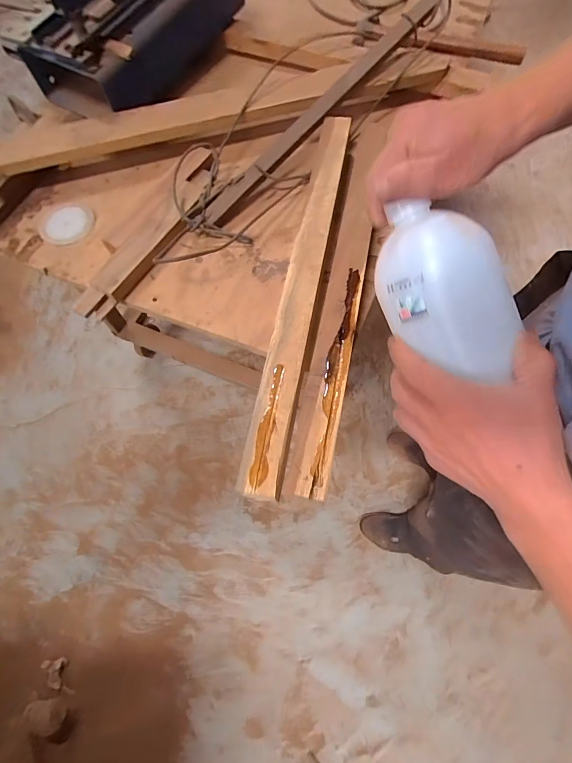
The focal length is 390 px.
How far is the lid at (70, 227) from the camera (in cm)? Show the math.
Edge pixels: (41, 224), (94, 224)
True size ≈ 9.2 cm
Size in pixels = 94 − 41 = 53 px
Depth = focal length × true size ÷ size in pixels = 390 × 9.2 ÷ 53 = 67.7 cm
